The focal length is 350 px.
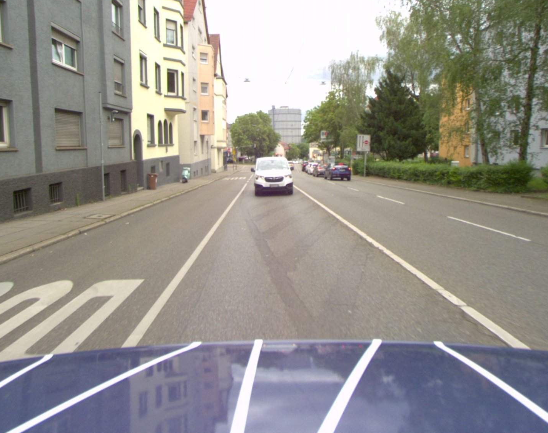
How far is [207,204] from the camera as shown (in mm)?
14096

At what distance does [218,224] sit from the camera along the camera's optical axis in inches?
378

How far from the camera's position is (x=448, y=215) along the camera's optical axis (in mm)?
10845

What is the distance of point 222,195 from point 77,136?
7.67 m

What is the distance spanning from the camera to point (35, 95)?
9.41 metres

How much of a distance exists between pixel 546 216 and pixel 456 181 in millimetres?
9081

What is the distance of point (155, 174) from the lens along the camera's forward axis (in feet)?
62.9

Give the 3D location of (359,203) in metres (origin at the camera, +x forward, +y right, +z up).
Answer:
(13.21, 3.15, 0.54)

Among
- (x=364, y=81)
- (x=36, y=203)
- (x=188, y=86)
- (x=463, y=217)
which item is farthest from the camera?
(x=364, y=81)

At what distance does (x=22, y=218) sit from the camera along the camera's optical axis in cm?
930

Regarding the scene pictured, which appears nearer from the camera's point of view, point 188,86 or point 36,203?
point 36,203

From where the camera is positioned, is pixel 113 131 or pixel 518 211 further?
pixel 113 131

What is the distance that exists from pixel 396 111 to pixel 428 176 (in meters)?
12.4

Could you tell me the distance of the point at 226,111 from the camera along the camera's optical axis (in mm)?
53785

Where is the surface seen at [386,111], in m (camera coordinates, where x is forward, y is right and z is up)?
(32.00, 10.39, 9.84)

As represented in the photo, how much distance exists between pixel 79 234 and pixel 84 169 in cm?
525

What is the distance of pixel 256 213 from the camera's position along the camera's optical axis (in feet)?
35.2

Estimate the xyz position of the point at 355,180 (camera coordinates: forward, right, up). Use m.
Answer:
(28.10, 6.44, 2.92)

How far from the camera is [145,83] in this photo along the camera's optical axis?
1870cm

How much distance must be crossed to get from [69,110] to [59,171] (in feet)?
7.05

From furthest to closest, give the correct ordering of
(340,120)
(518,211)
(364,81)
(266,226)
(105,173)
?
(340,120), (364,81), (105,173), (518,211), (266,226)

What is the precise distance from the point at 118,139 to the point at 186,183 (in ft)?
33.1

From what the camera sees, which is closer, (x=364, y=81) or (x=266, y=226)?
(x=266, y=226)
